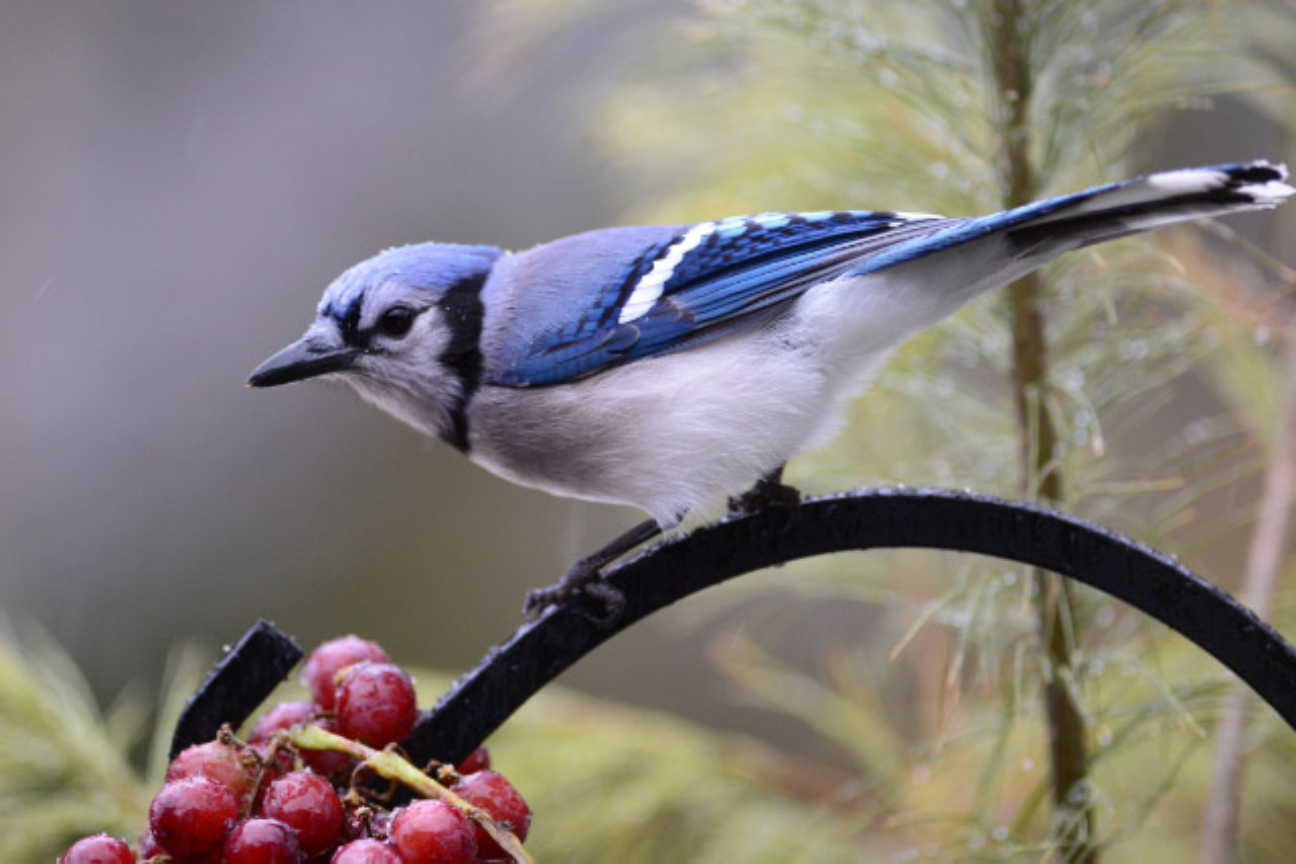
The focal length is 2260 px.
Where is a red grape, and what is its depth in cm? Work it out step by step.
Position in the image: (213, 765)
Opposite edges: (175, 759), (250, 773)
Apparent size = sqrt((250 - 175)^2 + (773 - 759)^2) = 76 px
Physical size: about 1.7 cm
Distance = focal length * physical size / apparent size = 2260 * 1.7 / 76 = 50.6 cm
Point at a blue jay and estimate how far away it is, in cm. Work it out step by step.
Position in the image: (687, 340)
Opposite edges: (250, 381), (1286, 195)
Apparent size = sqrt((1286 - 250)^2 + (381 - 195)^2) = 1053 px
Physical size: about 29.0 cm
Distance = focal length * physical size / apparent size = 2260 * 29.0 / 1053 = 62.2 cm
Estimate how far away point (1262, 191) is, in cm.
49.3
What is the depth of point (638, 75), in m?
0.784
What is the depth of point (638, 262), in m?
0.652
